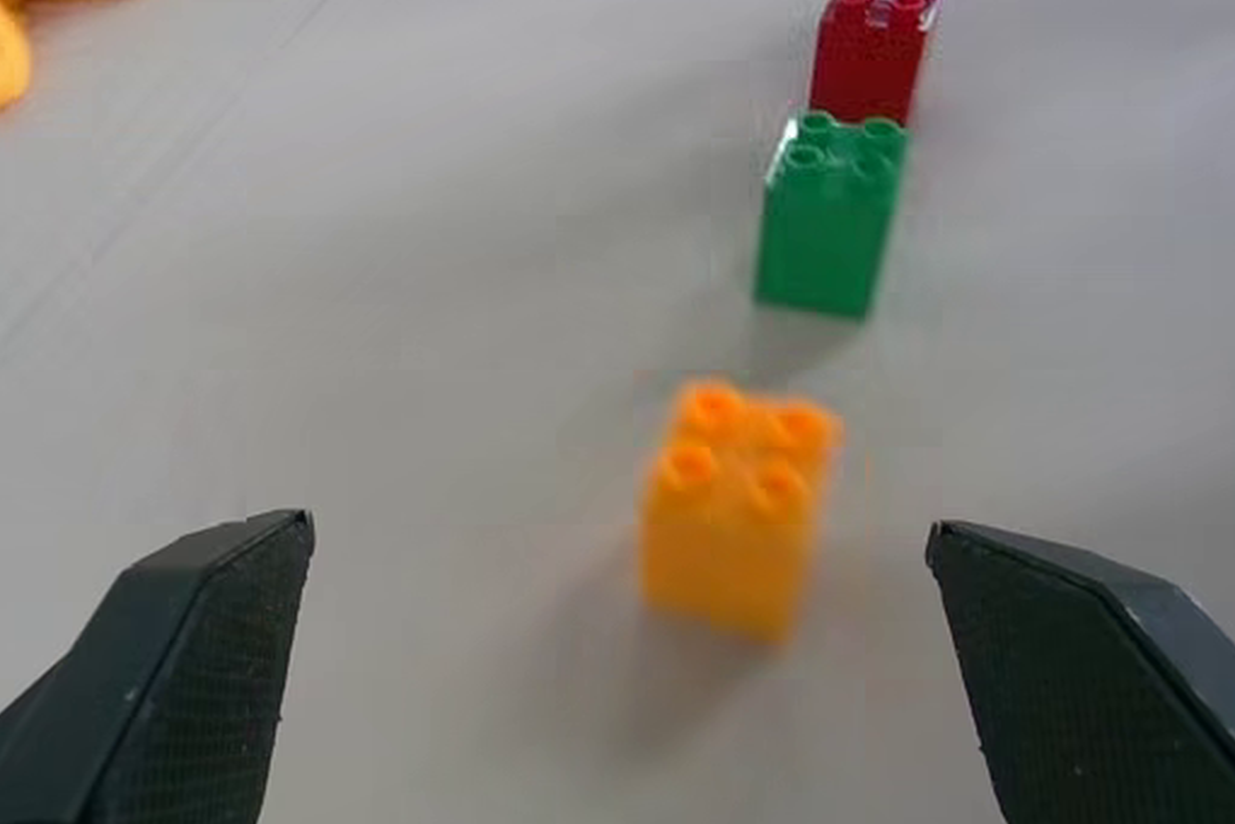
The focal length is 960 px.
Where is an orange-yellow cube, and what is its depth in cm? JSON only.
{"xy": [738, 506], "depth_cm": 16.9}
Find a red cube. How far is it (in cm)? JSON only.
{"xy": [876, 39], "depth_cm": 25.9}
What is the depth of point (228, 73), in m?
0.377
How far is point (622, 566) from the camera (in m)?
0.206
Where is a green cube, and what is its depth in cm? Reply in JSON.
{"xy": [830, 206], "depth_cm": 22.2}
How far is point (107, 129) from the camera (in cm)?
36.1
